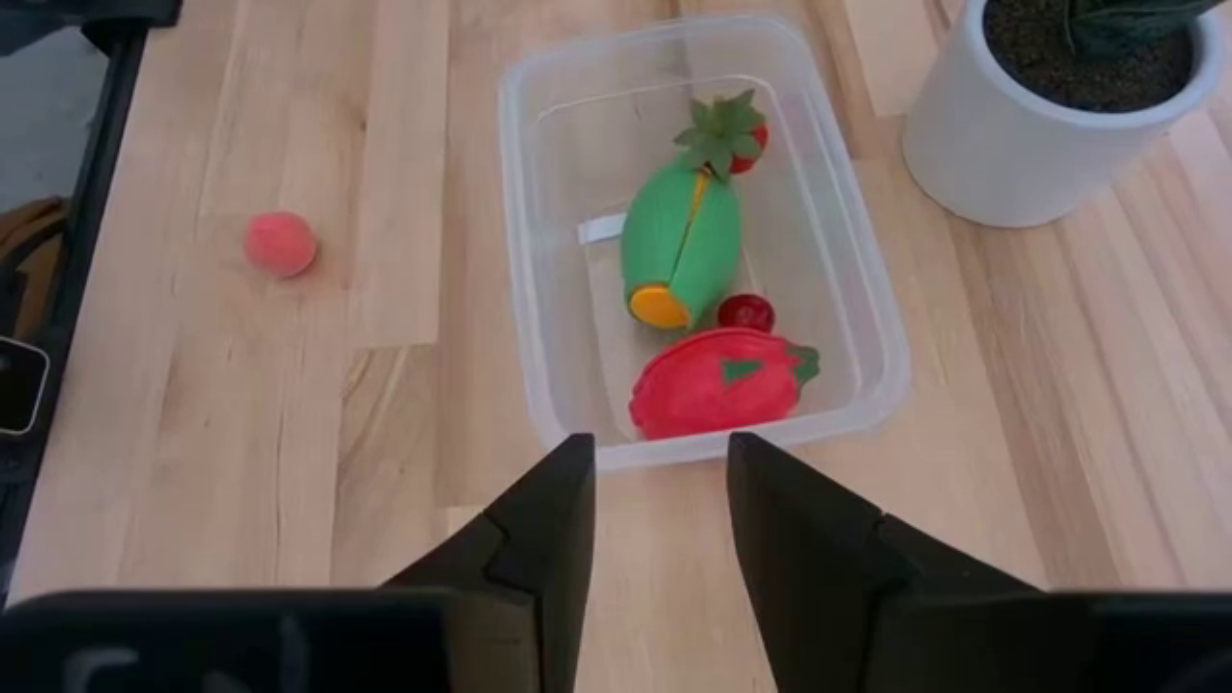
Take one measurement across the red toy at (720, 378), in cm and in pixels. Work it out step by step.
Real span ≈ 7.2 cm
Edges: (635, 390), (816, 366)
Span in the image = sqrt((816 - 635)^2 + (390 - 366)^2) = 183 px
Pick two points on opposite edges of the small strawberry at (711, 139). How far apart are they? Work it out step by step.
Real span ≈ 3.8 cm
Edges: (679, 146), (764, 129)
Span in the image = sqrt((764 - 679)^2 + (146 - 129)^2) = 87 px
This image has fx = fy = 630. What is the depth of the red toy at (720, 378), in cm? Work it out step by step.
Depth = focal length * real span / span in the image = 630 * 7.2 / 183 = 24.8 cm
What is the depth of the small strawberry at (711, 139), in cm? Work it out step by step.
Depth = focal length * real span / span in the image = 630 * 3.8 / 87 = 27.5 cm
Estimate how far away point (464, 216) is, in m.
0.324
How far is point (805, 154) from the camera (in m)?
0.238
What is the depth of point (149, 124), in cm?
36.1
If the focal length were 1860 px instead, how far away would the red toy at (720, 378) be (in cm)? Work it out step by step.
Depth = focal length * real span / span in the image = 1860 * 7.2 / 183 = 73.2 cm
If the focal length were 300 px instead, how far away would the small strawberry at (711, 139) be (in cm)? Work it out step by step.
Depth = focal length * real span / span in the image = 300 * 3.8 / 87 = 13.1 cm
